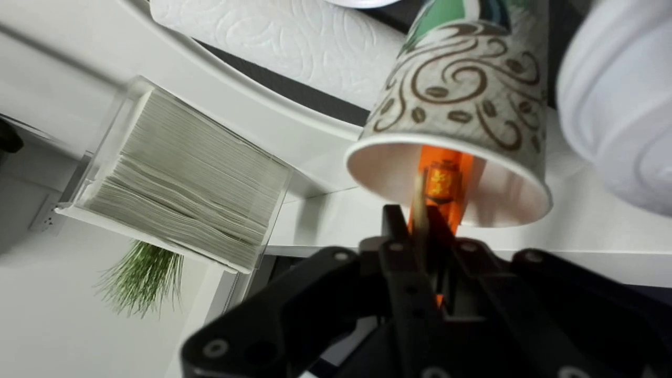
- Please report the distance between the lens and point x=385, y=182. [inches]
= 8.0
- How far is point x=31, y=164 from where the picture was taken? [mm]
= 1109
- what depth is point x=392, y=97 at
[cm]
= 15.7
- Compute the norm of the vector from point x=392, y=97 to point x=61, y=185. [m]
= 1.299
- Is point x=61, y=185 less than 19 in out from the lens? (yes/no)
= no
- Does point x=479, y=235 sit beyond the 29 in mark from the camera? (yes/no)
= no
